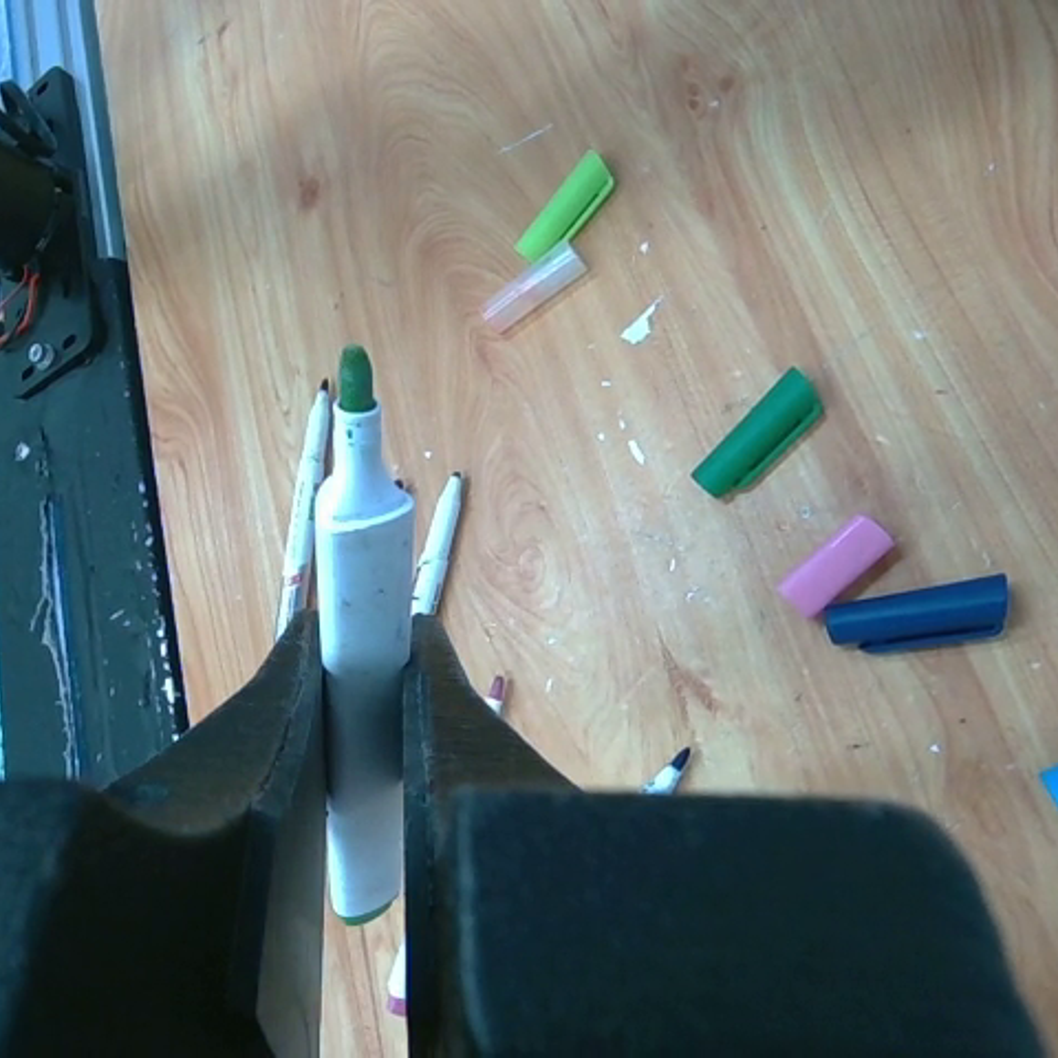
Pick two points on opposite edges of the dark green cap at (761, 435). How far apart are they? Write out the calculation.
Physical size ≈ 4.0 cm
Edges: (707, 490), (811, 386)
Size in the image = √((811 - 707)² + (490 - 386)²) = 147 px
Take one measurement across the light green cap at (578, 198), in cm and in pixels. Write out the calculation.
Physical size ≈ 4.0 cm
Edges: (529, 262), (605, 164)
Size in the image = √((605 - 529)² + (262 - 164)²) = 124 px
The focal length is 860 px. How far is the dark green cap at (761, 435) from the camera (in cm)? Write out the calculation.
Distance = focal length · physical size / size in the image = 860 · 4.0 / 147 = 23.4 cm
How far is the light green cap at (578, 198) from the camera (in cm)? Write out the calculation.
Distance = focal length · physical size / size in the image = 860 · 4.0 / 124 = 27.7 cm
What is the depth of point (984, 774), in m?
0.209
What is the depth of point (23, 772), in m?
0.407
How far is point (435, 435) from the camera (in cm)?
31.7
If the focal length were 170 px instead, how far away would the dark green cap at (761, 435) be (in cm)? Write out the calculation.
Distance = focal length · physical size / size in the image = 170 · 4.0 / 147 = 4.6 cm
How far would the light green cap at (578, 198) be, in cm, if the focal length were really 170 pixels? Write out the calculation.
Distance = focal length · physical size / size in the image = 170 · 4.0 / 124 = 5.5 cm
